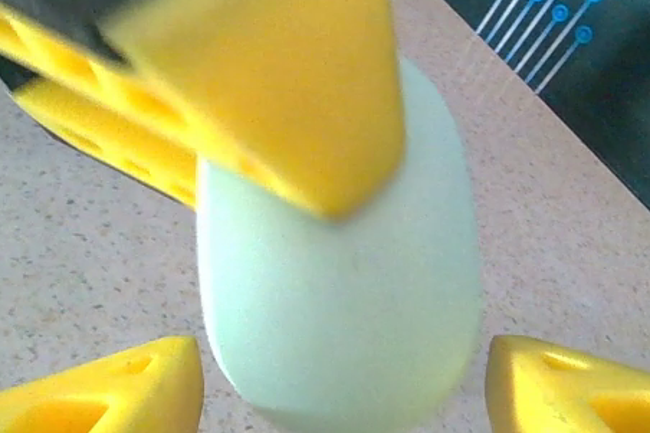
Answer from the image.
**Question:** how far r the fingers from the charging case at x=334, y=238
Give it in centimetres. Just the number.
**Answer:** 3

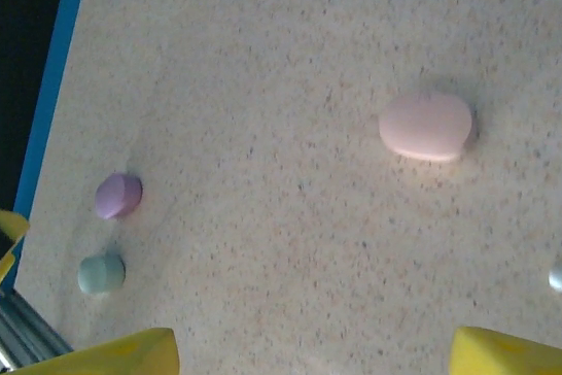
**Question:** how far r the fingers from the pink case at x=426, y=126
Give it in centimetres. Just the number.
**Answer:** 19

